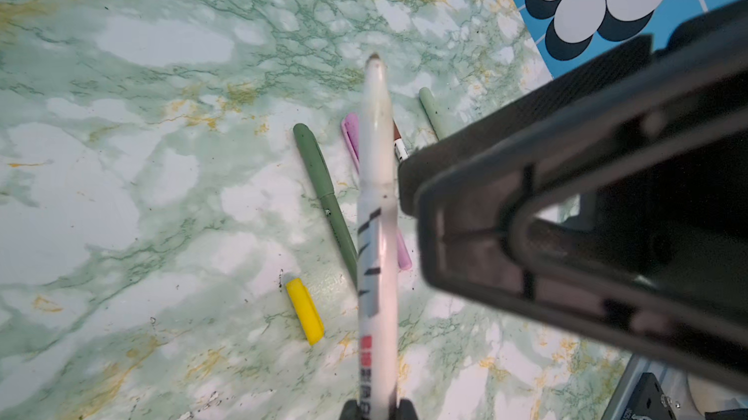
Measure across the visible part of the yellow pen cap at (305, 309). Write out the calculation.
Actual size ≈ 4.1 cm
Endpoints: (293, 279), (318, 340)
Apparent size = √((318 − 293)² + (340 − 279)²) = 66 px
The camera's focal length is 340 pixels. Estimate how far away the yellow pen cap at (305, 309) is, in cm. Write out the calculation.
Distance = focal length × actual size / apparent size = 340 × 4.1 / 66 = 21.1 cm
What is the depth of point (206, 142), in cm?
23.2
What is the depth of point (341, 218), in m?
0.259
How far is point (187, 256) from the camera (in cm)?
20.6
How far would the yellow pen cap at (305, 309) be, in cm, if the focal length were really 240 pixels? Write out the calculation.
Distance = focal length × actual size / apparent size = 240 × 4.1 / 66 = 14.9 cm
